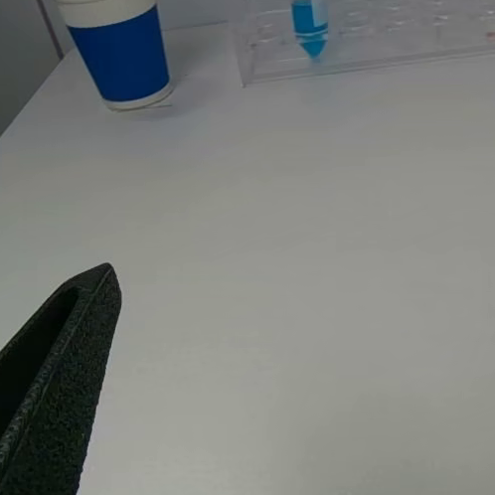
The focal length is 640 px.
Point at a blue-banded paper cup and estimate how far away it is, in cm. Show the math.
Location: (108, 15)
Edges: (79, 48), (160, 28)
Size in pixels = √((160 − 79)² + (48 − 28)²) = 83 px
Real size ≈ 6.2 cm
Distance = focal length × real size ÷ size in pixels = 640 × 6.2 ÷ 83 = 47.8 cm
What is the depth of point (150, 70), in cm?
50.2
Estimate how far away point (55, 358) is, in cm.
9.4
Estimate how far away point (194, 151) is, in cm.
45.1
